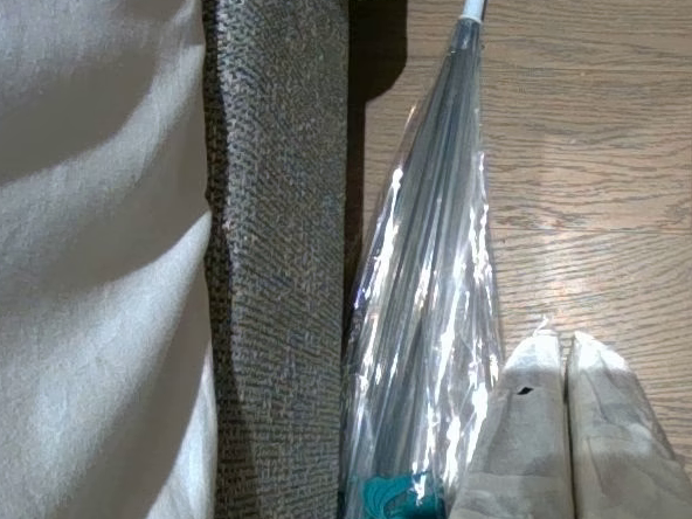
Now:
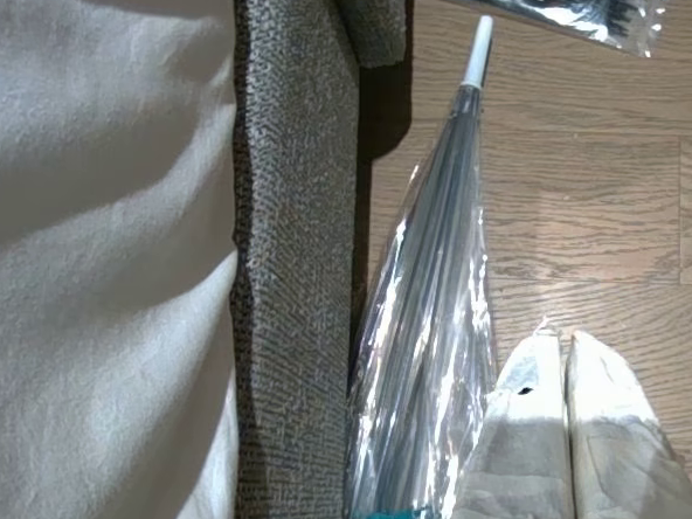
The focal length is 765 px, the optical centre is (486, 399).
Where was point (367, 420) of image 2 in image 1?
[364, 379]
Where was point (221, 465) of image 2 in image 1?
[198, 452]
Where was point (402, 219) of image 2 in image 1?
[398, 165]
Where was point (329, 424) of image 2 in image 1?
[321, 390]
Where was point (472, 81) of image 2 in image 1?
[472, 14]
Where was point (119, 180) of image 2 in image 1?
[59, 140]
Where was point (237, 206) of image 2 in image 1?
[210, 160]
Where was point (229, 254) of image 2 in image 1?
[202, 215]
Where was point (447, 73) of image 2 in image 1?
[444, 5]
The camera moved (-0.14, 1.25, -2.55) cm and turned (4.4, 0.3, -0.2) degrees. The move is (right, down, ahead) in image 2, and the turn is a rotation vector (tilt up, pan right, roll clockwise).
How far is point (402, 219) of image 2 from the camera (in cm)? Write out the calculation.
Same point in image 1: (398, 165)
Lens distortion: small
Corrected for the turn = (398, 165) rotated by (-4.4, -0.3, 0.2) degrees = (396, 227)
Shift in y = 227 − 219 = 8 px, too small to triangulate
Depth by eye ≈ 64.6 cm
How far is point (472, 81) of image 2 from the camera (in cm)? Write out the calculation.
Same point in image 1: (472, 14)
Lens distortion: small
Corrected for the turn = (472, 14) rotated by (-4.4, -0.3, 0.2) degrees = (470, 85)
Shift in y = 85 − 81 = 4 px, too small to triangulate
Depth by eye ≈ 65.2 cm
